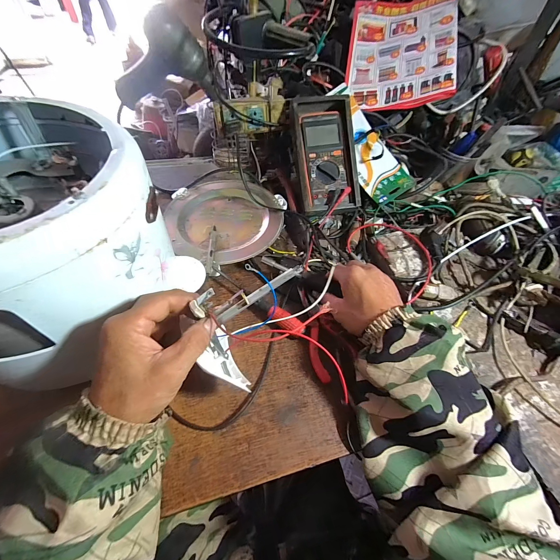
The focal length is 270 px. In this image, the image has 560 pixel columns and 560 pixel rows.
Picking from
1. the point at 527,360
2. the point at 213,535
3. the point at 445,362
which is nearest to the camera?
the point at 445,362

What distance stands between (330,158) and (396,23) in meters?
0.385

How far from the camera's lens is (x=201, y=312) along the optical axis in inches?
9.99

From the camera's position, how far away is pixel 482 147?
500 mm

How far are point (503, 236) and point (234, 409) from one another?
49.1 cm

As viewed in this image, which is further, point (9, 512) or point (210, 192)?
point (210, 192)

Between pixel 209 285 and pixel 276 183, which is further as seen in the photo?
pixel 276 183

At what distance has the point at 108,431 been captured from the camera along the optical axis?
19.4cm

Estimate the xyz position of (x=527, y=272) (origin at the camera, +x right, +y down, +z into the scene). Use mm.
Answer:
(354, -10, 380)

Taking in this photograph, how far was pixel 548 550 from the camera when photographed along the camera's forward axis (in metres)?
0.233

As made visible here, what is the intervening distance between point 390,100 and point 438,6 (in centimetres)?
23.8

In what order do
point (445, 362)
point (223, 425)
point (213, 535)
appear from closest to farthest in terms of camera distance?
1. point (445, 362)
2. point (223, 425)
3. point (213, 535)

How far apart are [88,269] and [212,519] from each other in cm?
49.9

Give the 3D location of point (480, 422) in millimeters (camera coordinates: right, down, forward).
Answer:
(194, 138, 257)

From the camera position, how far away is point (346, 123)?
48.3 centimetres

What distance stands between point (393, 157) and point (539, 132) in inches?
13.32

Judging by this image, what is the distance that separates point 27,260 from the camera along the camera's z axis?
0.179 m

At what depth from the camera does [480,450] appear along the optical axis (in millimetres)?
253

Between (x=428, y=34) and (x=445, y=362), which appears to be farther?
(x=428, y=34)

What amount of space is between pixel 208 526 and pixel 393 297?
496mm

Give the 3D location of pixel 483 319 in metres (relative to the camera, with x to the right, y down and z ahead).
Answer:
(0.293, 0.056, 0.382)

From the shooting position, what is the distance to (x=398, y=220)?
517 mm

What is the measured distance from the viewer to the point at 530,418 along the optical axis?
306mm
